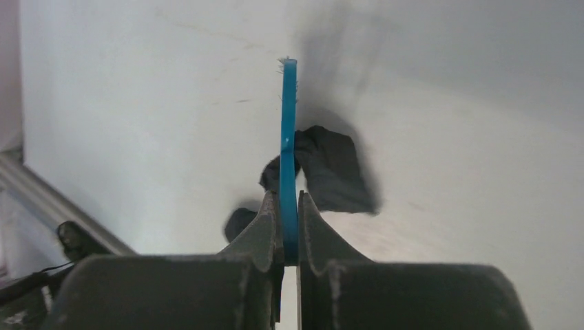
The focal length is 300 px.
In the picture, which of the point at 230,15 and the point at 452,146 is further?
the point at 230,15

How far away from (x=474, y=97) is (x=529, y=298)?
14.6cm

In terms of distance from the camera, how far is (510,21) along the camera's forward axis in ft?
0.583

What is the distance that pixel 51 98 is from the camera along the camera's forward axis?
412 millimetres

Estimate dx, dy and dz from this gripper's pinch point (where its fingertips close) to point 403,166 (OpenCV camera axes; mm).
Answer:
(84, -16, 75)

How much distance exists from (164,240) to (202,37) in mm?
246

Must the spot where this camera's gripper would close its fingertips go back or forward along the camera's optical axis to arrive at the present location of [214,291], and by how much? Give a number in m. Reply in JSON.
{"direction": "back", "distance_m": 0.118}

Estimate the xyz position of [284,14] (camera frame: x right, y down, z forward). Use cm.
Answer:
(-0.8, -12.2, 23.8)

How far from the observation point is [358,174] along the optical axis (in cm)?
23.7

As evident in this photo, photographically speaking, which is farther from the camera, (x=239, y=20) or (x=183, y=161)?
(x=183, y=161)

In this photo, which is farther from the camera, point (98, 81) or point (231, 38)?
point (98, 81)

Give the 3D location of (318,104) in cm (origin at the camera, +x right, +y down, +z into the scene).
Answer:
(2.0, -4.9, 24.3)

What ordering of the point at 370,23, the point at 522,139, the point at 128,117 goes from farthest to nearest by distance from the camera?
the point at 128,117
the point at 370,23
the point at 522,139

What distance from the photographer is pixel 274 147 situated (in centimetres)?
27.0

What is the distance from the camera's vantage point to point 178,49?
0.293 m

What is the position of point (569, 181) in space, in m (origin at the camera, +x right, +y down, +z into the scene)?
(0.171, 0.010, 0.183)

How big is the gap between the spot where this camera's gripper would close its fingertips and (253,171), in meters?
0.142

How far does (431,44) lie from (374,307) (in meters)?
0.211

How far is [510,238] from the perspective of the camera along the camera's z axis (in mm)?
204

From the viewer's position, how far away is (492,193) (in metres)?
0.203

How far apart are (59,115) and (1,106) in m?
0.190

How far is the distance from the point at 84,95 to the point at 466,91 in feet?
1.396

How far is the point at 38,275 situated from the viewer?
35.1 cm

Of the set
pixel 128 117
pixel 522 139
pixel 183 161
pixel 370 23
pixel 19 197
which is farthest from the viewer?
pixel 19 197

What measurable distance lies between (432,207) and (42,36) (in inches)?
20.04

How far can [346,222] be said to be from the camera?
10.07 inches

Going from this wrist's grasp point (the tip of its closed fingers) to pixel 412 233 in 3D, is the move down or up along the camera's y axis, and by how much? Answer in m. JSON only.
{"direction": "down", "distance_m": 0.037}
